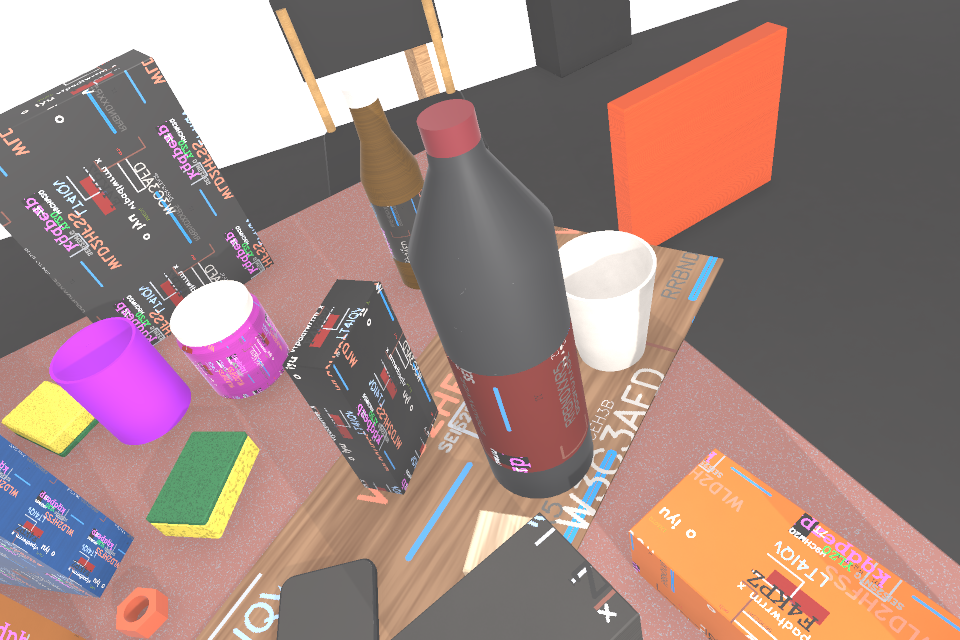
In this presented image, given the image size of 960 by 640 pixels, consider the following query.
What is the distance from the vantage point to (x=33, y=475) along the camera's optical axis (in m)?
0.487

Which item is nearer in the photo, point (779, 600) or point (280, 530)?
point (779, 600)

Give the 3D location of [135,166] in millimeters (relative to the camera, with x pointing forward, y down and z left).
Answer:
(667, -158, 355)

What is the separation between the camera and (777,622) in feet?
1.197

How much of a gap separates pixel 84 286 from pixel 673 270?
613mm

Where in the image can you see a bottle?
[385,172]

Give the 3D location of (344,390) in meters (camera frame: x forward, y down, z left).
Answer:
(0.447, 0.049, 0.093)

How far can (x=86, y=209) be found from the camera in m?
0.653

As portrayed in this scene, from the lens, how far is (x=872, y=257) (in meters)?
1.747

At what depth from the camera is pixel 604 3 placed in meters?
2.749

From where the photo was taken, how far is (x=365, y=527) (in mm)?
529

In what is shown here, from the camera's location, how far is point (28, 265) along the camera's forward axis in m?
2.753

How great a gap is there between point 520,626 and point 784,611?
0.185 m

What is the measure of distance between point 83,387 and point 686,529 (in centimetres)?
52.9

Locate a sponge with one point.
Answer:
[204,484]

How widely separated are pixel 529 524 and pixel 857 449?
1.347m

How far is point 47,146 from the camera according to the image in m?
0.609

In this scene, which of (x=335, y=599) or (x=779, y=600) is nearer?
(x=779, y=600)

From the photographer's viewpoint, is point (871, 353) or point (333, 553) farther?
point (871, 353)
